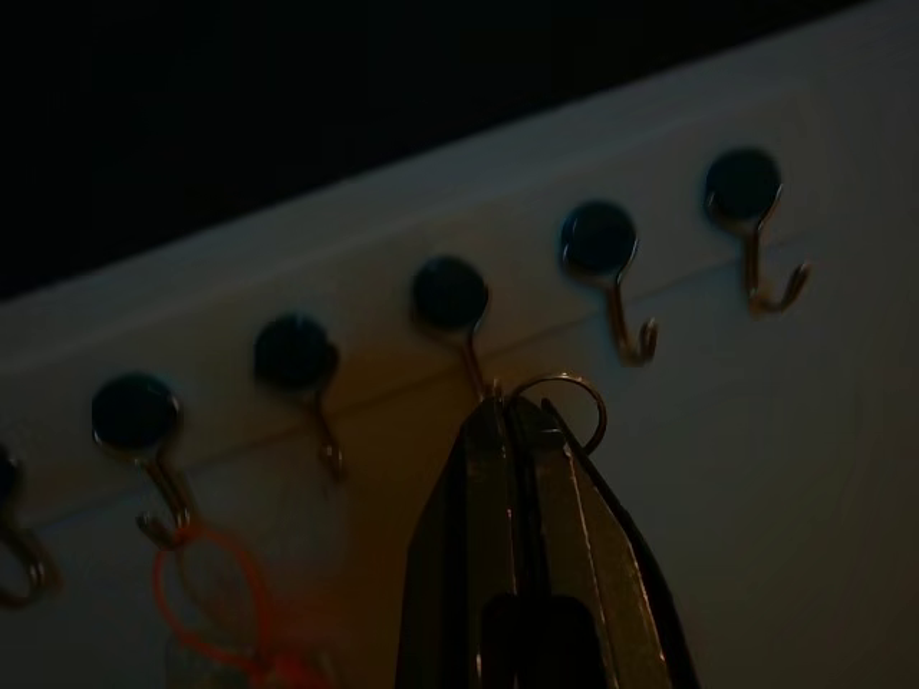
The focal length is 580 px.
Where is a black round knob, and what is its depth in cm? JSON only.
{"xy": [448, 287], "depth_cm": 14.4}
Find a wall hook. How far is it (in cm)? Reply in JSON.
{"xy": [598, 230], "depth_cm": 14.6}
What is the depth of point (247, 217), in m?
0.142
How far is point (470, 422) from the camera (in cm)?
9.9
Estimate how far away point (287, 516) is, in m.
0.148
